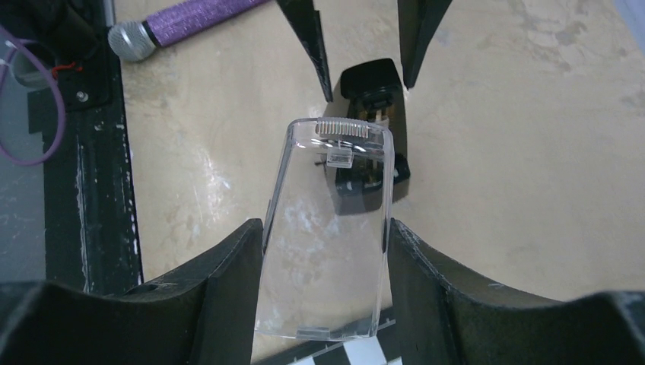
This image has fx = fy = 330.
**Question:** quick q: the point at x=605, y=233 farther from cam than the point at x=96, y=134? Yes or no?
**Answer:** no

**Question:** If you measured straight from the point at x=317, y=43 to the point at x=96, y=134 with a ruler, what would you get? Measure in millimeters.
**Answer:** roughly 397 mm

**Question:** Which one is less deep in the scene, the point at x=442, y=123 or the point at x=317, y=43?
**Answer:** The point at x=317, y=43 is the nearer one.

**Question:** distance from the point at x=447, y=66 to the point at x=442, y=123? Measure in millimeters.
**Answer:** I'd say 86 mm.

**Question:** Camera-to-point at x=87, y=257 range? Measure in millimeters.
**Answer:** The point at x=87, y=257 sits about 402 mm away.

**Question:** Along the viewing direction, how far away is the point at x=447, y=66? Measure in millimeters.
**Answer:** Close to 450 mm.

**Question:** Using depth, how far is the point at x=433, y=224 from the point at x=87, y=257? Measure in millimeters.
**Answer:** Roughly 425 mm.

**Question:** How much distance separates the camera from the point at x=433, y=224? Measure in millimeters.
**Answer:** I'd say 398 mm.

